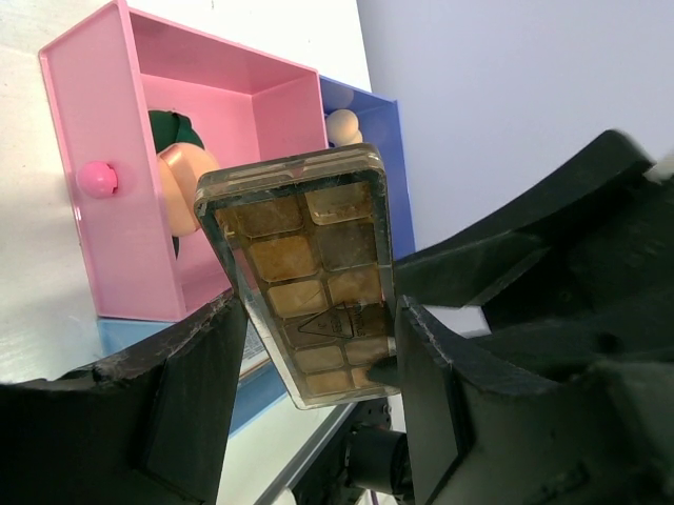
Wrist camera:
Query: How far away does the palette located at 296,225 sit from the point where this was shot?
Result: 4.7 inches.
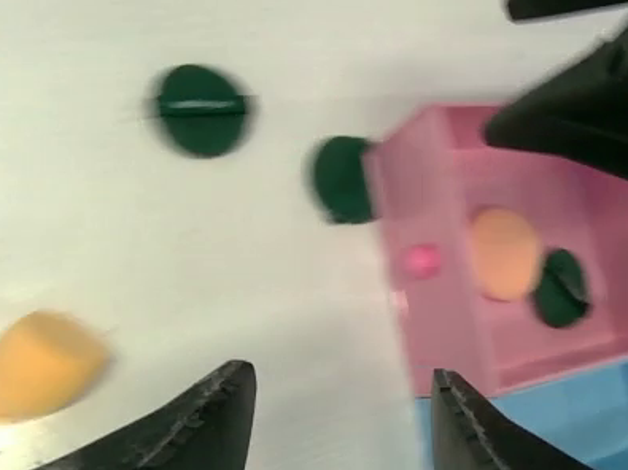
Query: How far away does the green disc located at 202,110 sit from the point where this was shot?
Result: 12.9 inches.
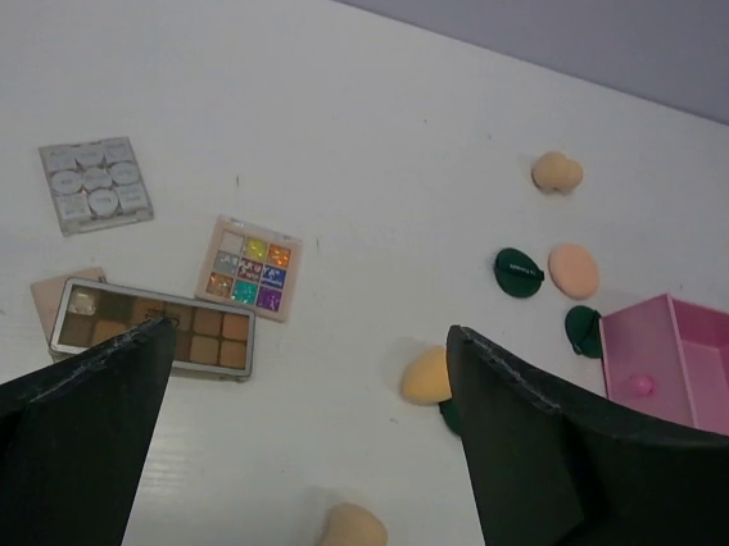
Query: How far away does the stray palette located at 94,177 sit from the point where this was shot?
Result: 14.7 inches.
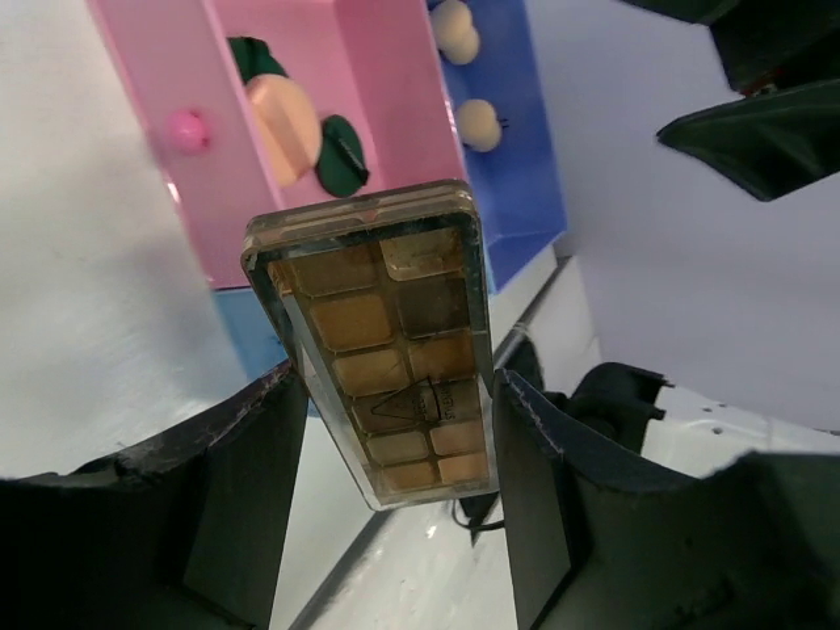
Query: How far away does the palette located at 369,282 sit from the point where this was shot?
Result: 4.7 inches.
